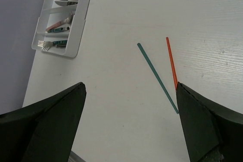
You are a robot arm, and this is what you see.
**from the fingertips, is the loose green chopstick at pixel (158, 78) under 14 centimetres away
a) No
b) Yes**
a

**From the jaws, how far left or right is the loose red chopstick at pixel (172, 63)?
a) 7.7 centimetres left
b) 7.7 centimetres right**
b

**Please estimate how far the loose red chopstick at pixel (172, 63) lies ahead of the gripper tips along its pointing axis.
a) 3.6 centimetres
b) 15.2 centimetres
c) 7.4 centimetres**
b

